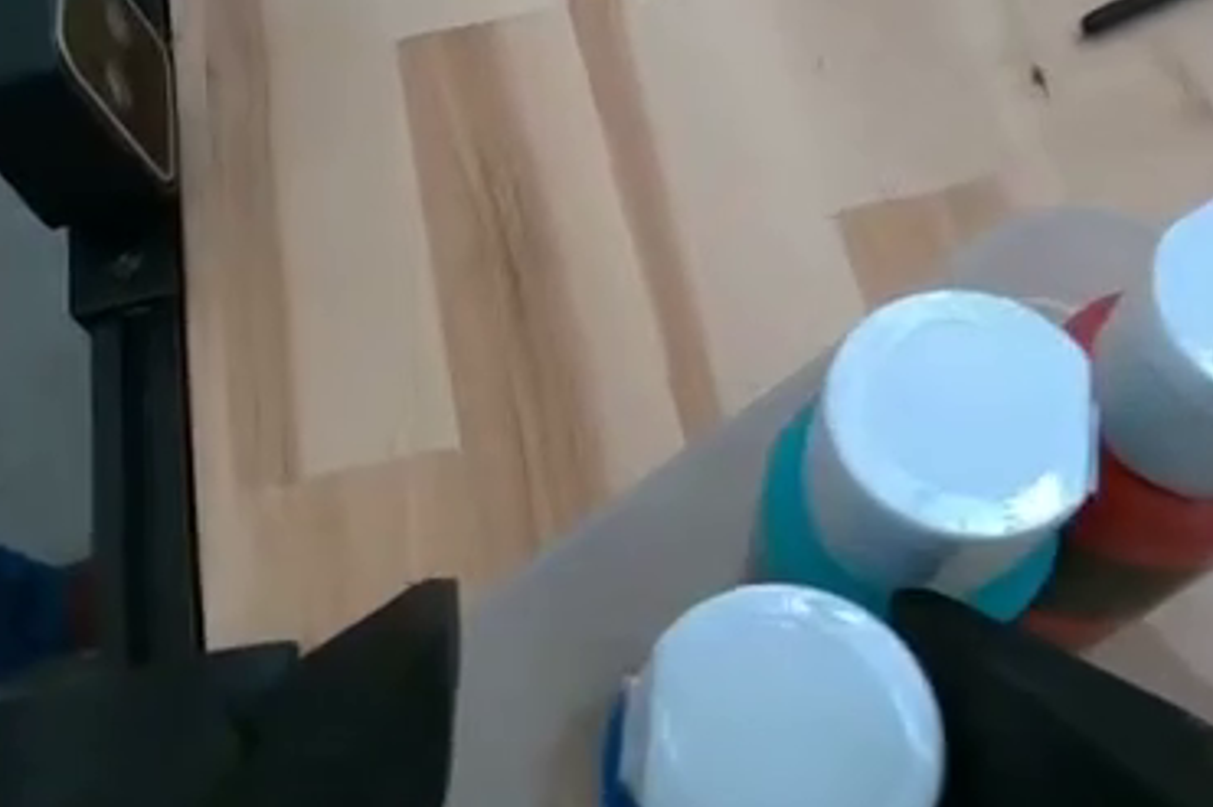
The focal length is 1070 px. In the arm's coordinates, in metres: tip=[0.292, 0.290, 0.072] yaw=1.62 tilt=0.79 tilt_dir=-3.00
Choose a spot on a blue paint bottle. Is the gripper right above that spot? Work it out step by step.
Blue paint bottle: at (773, 762)
Where the gripper would land: (690, 755)
Offset right in the image ≈ 0.006 m
Offset up in the image ≈ -0.016 m
Image right, in the arm's axes = (cos(yaw), sin(yaw)) = (cos(1.62), sin(1.62)) = (-0.049, 0.999)
Image up, in the arm's axes = (-sin(yaw), cos(yaw)) = (-0.999, -0.049)
Move = offset right * image right + offset up * image up = 0.006 * (-0.049, 0.999) + (-0.016) * (-0.999, -0.049) = (0.016, 0.007) m
Target = tip + move = (0.292, 0.290) + (0.016, 0.007) = (0.308, 0.297) m
Distance to move = sqrt(0.016^2 + 0.007^2) = 0.017 m
Lined up (within 0.02 m)? 0.017 < 0.02, so yes
